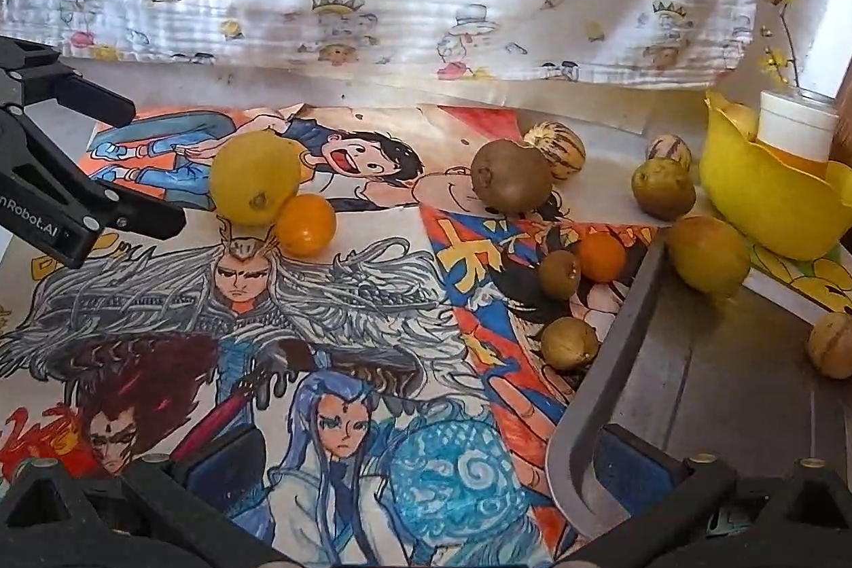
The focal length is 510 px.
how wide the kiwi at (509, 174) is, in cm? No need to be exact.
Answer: My estimate is 6cm.
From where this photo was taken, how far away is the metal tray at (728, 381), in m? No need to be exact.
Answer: Close to 0.27m.
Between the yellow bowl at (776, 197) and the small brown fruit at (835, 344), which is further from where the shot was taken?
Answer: The yellow bowl, I'd say.
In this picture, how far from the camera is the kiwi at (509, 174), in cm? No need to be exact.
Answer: About 33cm from the camera.
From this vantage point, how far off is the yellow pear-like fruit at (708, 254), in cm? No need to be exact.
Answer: I'd say 31cm.
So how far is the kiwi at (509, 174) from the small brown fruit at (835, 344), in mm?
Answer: 263mm or so.
